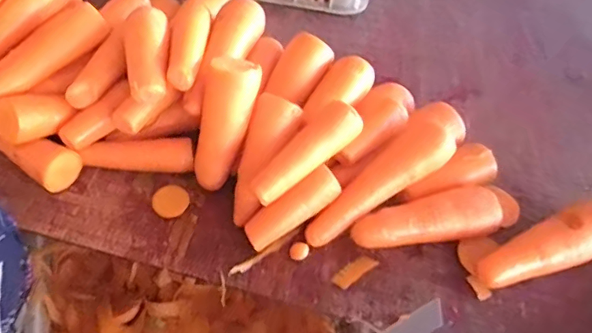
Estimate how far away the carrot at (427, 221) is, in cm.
52.7
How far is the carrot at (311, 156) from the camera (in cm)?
51.8
